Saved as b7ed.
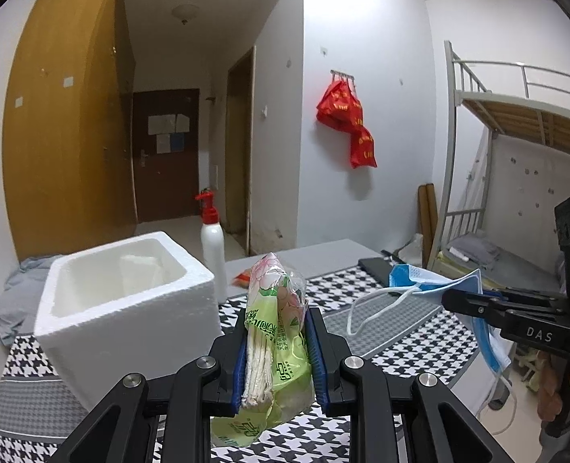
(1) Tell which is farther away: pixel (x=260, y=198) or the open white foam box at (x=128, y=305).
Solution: It's pixel (x=260, y=198).
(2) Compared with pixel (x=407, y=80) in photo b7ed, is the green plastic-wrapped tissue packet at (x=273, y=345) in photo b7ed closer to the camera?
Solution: yes
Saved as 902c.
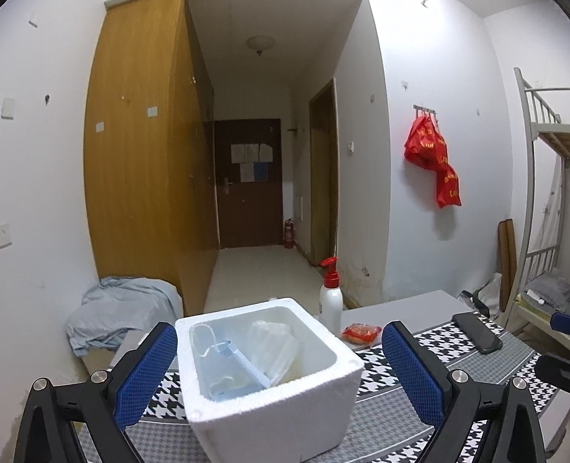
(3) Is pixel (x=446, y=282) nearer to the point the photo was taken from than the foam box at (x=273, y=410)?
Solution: no
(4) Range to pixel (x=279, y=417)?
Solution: Looks like 0.6 ft.
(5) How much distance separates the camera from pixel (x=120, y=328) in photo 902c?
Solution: It's 2.8 ft away.
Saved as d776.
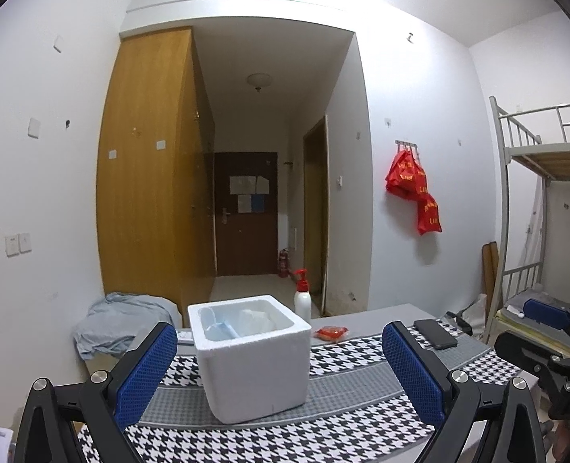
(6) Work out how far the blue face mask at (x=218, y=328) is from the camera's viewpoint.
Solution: Close to 1.4 ft.
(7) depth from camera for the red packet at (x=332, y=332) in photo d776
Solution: 2.0 ft, roughly.
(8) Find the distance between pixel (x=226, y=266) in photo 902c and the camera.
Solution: About 10.3 ft from the camera.
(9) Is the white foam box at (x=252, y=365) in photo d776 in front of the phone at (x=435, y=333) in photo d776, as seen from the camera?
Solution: yes
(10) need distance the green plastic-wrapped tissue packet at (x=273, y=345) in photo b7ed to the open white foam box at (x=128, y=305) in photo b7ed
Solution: ~0.5 ft
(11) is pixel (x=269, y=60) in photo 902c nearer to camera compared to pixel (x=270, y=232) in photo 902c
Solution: yes
